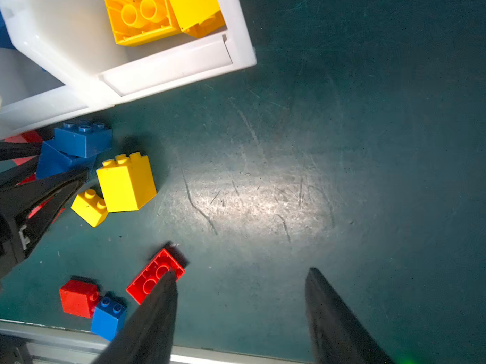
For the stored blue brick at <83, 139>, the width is 0.030 m.
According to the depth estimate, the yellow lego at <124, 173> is 0.199 m from the camera.
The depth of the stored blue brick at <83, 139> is 0.200 m.
